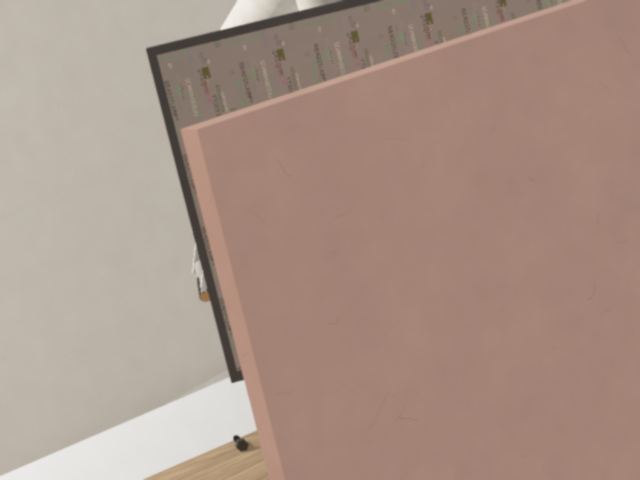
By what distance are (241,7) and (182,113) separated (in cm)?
34.6

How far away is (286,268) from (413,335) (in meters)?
0.111

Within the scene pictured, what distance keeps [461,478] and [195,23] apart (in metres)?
3.733

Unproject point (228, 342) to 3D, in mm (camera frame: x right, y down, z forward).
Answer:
(-94, 105, 1637)

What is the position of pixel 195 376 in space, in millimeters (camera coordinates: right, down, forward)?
(-365, 400, 4691)

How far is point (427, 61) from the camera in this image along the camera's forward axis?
1.047 meters

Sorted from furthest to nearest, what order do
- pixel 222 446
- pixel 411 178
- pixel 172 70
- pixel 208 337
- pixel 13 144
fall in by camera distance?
pixel 208 337 > pixel 13 144 > pixel 222 446 > pixel 172 70 > pixel 411 178

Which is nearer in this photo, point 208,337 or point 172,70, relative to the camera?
point 172,70

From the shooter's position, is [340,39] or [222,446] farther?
[222,446]

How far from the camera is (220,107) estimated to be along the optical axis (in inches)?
62.40

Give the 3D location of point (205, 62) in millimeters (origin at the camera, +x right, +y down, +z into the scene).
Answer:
(-113, -175, 1574)

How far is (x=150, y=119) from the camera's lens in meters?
4.574

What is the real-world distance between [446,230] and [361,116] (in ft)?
0.338

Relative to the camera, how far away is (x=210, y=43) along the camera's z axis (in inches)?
61.84

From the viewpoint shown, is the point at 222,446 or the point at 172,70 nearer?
the point at 172,70

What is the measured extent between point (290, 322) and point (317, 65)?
0.628m

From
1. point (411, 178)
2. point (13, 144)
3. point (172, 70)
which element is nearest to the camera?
point (411, 178)

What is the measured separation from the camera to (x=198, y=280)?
212.5cm

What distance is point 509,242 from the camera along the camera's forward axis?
3.599 ft

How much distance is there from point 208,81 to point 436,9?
237mm

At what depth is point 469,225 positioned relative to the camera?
107.6 centimetres

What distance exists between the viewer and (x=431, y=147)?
1.054m

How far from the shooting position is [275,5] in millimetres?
1835
